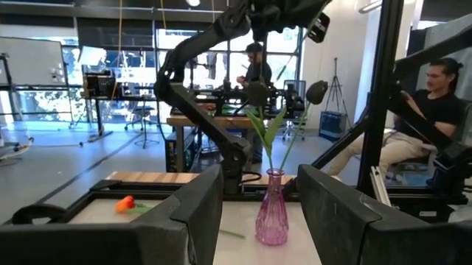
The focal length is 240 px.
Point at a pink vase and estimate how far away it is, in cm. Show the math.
Pixel: (273, 220)
Edges: (272, 170), (272, 244)
Size in the image = 244 - 170 = 74 px
Real size: about 14.9 cm
Depth = focal length * real size / size in the image = 240 * 14.9 / 74 = 48.3 cm
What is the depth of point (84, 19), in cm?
408.3
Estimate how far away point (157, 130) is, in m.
4.724
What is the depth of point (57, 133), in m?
4.279
